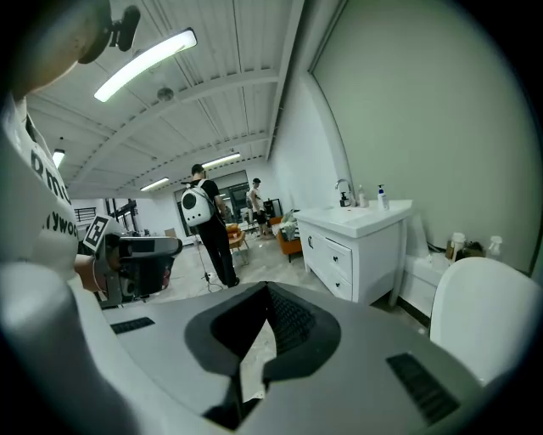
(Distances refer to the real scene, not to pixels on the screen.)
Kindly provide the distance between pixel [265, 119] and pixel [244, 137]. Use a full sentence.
The estimated distance from pixel [244, 137] to pixel [265, 119] is 0.84m.

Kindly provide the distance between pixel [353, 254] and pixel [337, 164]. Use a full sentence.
The estimated distance from pixel [337, 164] to pixel [353, 254] is 1.07m.

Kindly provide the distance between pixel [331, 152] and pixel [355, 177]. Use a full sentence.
The estimated distance from pixel [355, 177] to pixel [331, 152] is 0.38m.

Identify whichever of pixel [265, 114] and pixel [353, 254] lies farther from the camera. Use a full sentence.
Comparing how far pixel [265, 114] and pixel [353, 254] are from the camera, the farther is pixel [265, 114].

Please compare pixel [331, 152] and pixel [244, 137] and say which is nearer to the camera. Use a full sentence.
Depth-wise, of pixel [331, 152] and pixel [244, 137], the nearer is pixel [331, 152].

